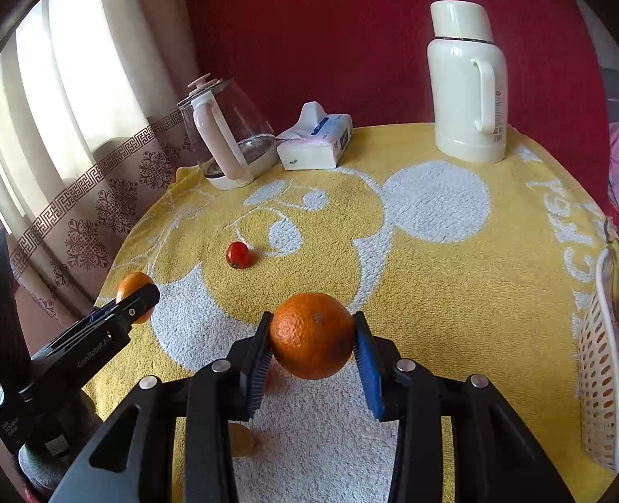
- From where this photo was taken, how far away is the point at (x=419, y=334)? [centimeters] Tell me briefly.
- The camera sees the point at (x=419, y=334) at a depth of 16.2 cm.
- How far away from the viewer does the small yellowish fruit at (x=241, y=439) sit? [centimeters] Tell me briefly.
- From the viewpoint of this photo, the small yellowish fruit at (x=241, y=439) is 12.5 cm away.
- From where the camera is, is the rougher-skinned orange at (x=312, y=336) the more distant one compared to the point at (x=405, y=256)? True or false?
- False
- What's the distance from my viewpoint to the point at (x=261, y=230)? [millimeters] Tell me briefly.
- The point at (x=261, y=230) appears at a camera distance of 298 mm.
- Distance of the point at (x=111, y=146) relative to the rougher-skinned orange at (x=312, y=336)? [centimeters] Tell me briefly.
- The Euclidean distance from the rougher-skinned orange at (x=312, y=336) to the point at (x=111, y=146) measures 84.3 cm.
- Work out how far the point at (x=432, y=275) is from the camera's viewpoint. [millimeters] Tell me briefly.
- The estimated depth of the point at (x=432, y=275) from the camera is 191 mm.
